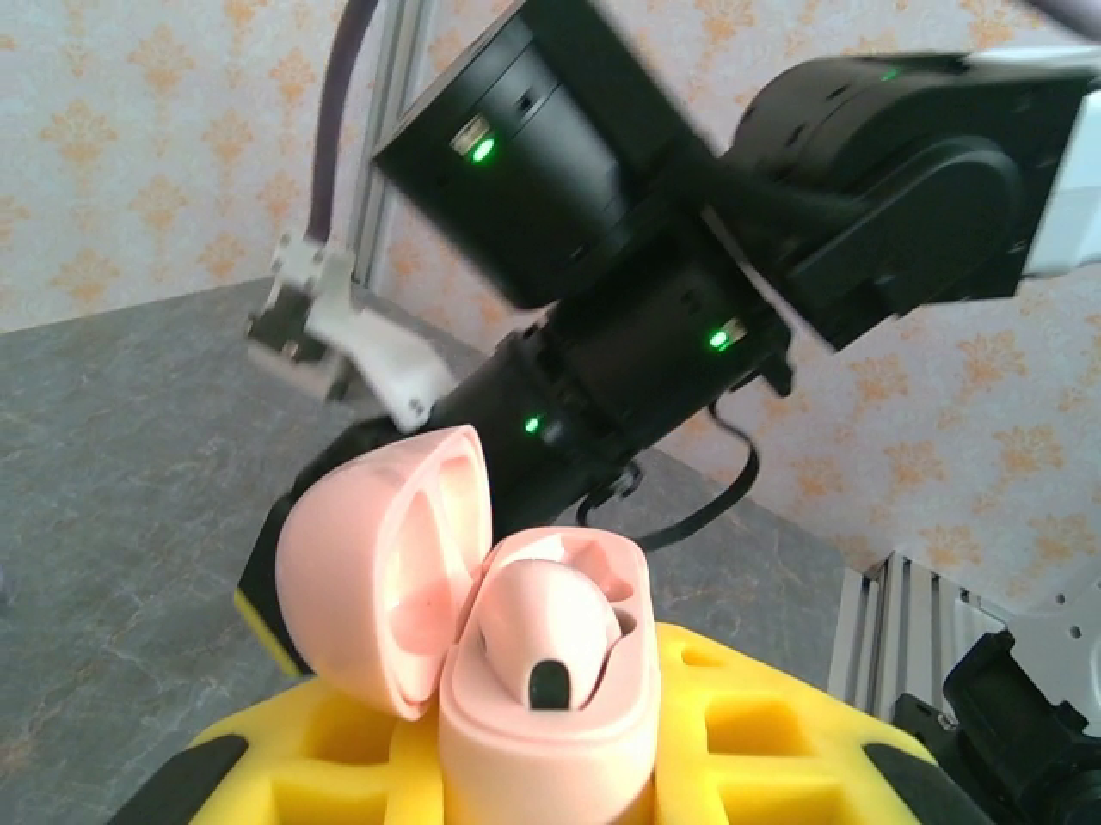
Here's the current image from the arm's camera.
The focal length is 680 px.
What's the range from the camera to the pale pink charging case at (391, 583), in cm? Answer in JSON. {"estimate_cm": 6.3}
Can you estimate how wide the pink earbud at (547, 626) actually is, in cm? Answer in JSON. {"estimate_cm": 1.3}
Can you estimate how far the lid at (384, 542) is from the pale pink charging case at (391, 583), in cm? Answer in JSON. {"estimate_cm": 0.6}
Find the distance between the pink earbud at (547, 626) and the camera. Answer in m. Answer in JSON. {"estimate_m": 0.058}
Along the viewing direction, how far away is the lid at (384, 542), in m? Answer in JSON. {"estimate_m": 0.059}
